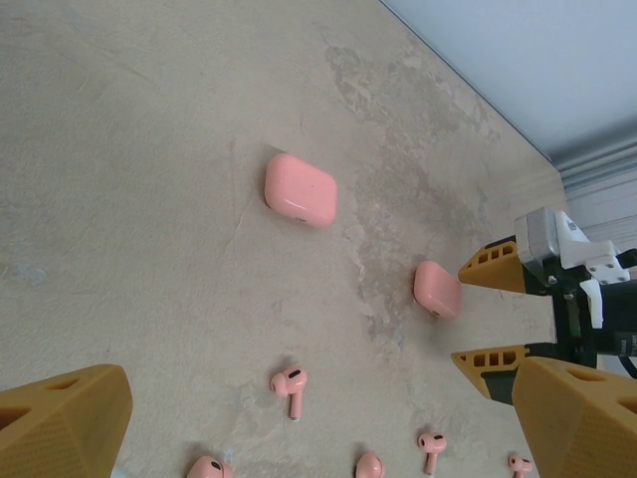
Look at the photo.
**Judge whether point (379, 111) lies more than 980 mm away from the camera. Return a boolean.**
false

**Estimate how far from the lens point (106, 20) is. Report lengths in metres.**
0.230 m

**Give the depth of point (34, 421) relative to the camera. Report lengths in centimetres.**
6.9 cm

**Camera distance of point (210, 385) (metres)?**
0.213 m

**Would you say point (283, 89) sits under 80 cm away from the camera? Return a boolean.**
true

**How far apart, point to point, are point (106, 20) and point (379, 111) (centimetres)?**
26.1 cm

